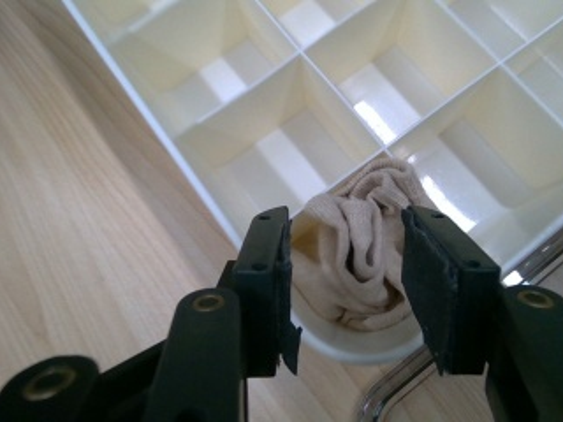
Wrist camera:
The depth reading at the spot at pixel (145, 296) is 200 millimeters.
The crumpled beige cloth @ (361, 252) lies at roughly 142 millimeters from the camera.
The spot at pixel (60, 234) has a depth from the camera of 213 millimeters.
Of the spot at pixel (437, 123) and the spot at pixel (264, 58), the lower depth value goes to the spot at pixel (437, 123).
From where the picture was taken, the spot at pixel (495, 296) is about 67 millimeters away.
